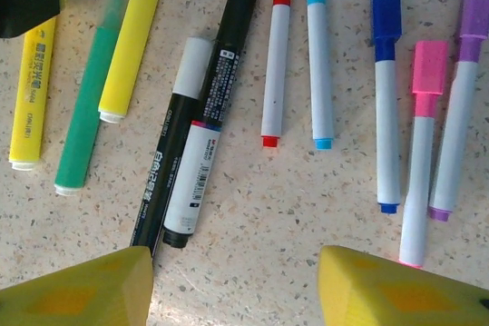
Q1. Sorting by position in the frame with the lowest in the image listed first, which of the white cap at (192, 63) or the green highlighter at (87, 119) comes first?
A) the white cap
B) the green highlighter
A1. B)

Q2. If a printer prints this photo starting from its top edge, which of the longer yellow highlighter at (137, 37) or the green highlighter at (87, 119) gets printed first?
A) the green highlighter
B) the longer yellow highlighter
A2. B)

Q3. If the gripper is at the image centre, which way, right or left, must it move in the image to reach the green highlighter at (87, 119)?
A) left
B) right
A3. A)

Q4. To reach the white cap at (192, 63) starting at the green highlighter at (87, 119), which would be the wrong way to move in the image, left or right?
A) right
B) left
A4. B)

